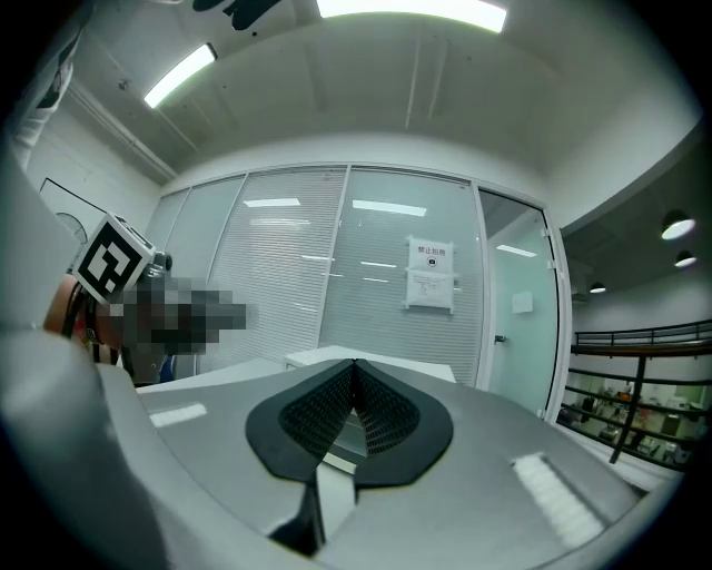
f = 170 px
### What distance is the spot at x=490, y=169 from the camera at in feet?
3.8

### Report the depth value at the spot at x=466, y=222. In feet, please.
3.6

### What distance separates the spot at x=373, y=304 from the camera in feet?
3.4

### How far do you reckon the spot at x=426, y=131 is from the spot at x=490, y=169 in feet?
2.4

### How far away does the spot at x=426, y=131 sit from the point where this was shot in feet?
4.3

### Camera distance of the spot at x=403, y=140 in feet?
4.2

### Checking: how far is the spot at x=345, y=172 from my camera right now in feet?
4.2

